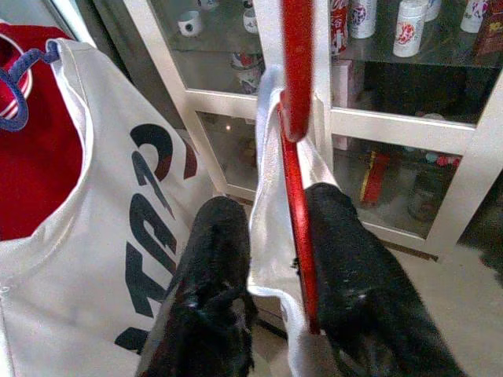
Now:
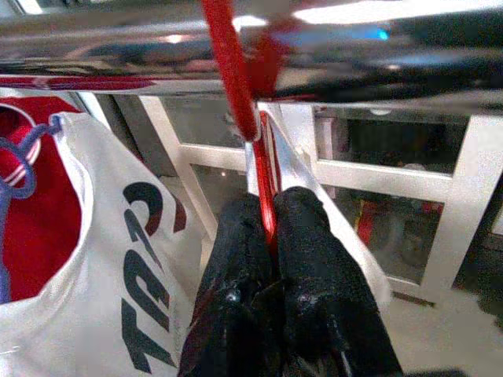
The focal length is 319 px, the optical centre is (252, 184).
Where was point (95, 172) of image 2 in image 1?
[98, 109]
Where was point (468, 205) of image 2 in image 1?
[488, 159]
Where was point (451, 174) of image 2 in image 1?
[474, 126]
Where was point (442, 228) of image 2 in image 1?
[456, 183]
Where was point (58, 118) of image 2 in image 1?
[55, 44]
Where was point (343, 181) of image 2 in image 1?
[356, 131]
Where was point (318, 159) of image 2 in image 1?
[332, 106]
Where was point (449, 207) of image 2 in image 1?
[467, 161]
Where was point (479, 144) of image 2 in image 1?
out of view
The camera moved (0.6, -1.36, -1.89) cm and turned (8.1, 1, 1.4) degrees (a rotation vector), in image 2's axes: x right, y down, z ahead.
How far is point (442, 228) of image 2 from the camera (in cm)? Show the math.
In image 1: (456, 183)
Lens distortion: small
Without the rotation = (456, 183) rotated by (-8.1, -1, -1.4) degrees = (450, 223)
Disparity in x = 450 - 442 = 8 px, too small to triangulate
Depth by eye ≈ 66.3 cm
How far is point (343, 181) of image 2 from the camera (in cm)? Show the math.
In image 1: (356, 131)
Lens distortion: small
Without the rotation = (356, 131) rotated by (-8.1, -1, -1.4) degrees = (348, 174)
Disparity in y = 174 - 181 = -7 px, too small to triangulate
Depth by eye ≈ 69.9 cm
